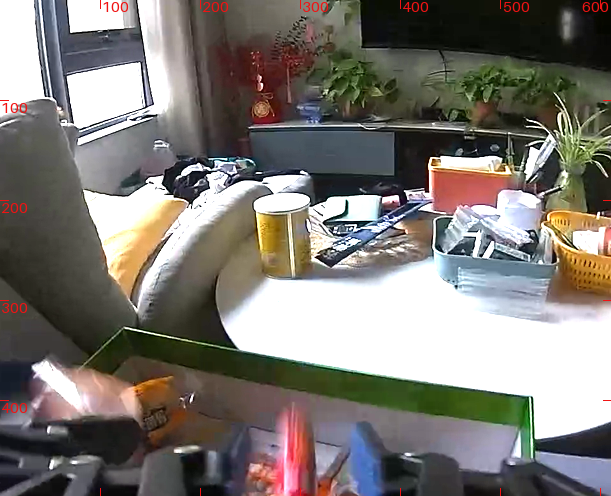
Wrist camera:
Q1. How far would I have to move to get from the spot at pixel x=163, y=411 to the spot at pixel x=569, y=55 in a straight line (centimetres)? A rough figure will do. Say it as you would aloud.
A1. two hundred thirty-one centimetres

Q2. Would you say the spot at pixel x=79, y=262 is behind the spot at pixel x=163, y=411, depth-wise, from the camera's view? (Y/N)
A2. Y

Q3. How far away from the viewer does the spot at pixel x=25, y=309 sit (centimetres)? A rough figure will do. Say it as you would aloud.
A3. forty-two centimetres

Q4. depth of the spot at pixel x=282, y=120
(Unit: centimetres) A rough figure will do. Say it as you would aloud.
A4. two hundred twenty-six centimetres

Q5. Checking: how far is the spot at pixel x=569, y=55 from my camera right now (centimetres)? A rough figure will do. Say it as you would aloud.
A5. one hundred eighty-five centimetres

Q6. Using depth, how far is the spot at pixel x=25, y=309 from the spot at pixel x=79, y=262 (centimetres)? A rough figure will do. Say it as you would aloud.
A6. eight centimetres

